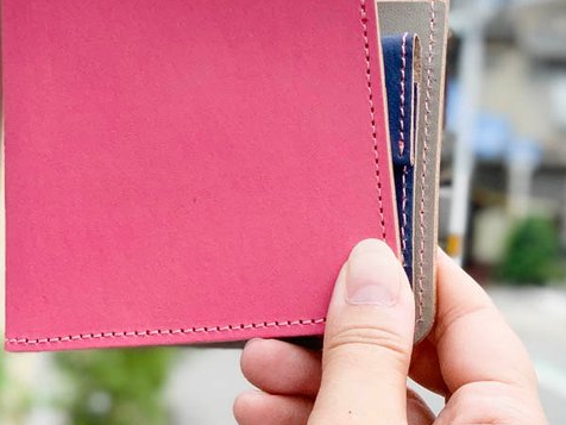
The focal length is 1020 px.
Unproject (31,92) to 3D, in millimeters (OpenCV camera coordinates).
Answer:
(-151, -72, 612)

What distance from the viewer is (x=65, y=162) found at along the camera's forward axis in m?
0.61

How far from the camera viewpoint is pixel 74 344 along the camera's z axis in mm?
624

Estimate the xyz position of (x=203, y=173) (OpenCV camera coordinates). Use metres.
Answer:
(-0.05, -0.02, 0.60)

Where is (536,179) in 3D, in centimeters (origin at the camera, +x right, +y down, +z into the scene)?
(441, -58, 1768)

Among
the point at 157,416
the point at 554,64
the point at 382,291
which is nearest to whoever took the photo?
the point at 382,291

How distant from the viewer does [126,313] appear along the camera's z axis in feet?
2.01

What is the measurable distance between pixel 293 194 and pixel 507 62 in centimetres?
1372

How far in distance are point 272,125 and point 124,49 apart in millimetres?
99

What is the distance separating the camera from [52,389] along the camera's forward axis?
338cm

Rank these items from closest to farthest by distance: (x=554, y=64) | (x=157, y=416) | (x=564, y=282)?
(x=157, y=416) < (x=564, y=282) < (x=554, y=64)

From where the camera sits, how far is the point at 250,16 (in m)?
0.58

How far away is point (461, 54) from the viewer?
84 centimetres

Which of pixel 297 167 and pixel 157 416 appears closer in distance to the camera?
pixel 297 167

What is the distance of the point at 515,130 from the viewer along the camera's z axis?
14995mm

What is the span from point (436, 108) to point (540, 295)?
10294 mm

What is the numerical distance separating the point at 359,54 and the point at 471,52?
419mm

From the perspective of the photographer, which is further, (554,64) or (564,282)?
(554,64)

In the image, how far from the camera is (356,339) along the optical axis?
1.96 ft

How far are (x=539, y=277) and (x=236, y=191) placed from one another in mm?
10676

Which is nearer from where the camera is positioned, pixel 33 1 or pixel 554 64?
pixel 33 1

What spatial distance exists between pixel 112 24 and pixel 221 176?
0.11m

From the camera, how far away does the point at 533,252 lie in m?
11.3
